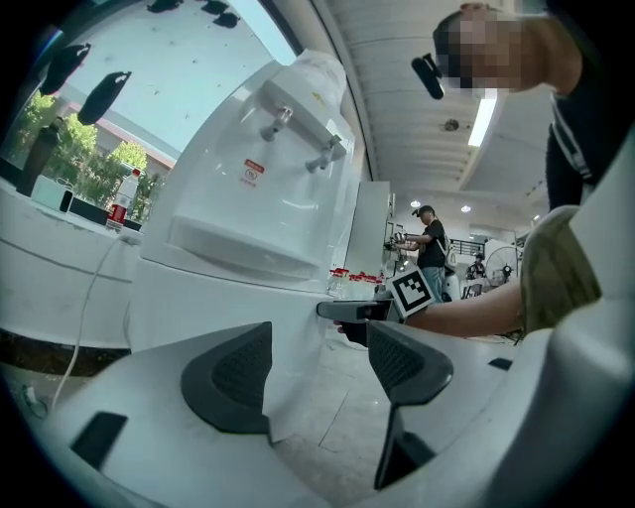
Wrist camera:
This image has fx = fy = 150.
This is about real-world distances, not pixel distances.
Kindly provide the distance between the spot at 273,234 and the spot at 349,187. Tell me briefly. Somewhere around 6.8 ft.
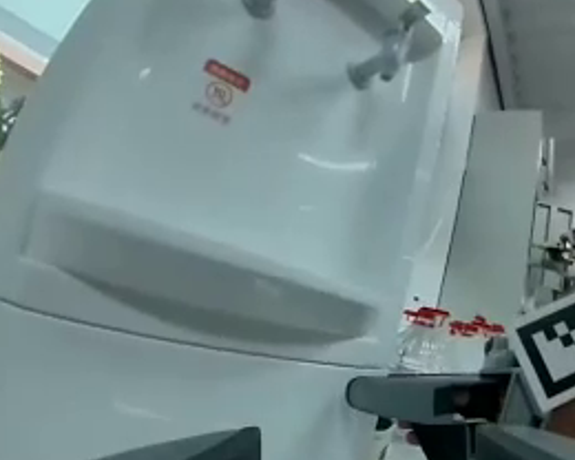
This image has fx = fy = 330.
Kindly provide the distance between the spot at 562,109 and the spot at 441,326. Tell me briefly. Somewhere around 9.9 ft.
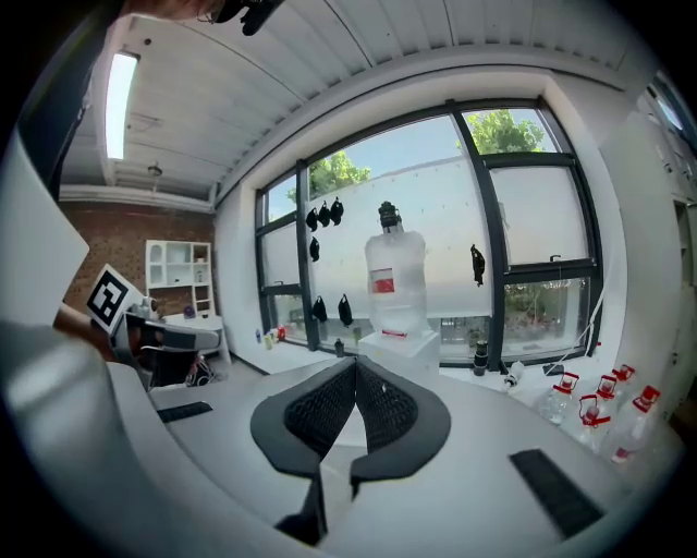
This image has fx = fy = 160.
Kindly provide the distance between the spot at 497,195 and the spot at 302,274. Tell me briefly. Somewhere around 6.0 ft.
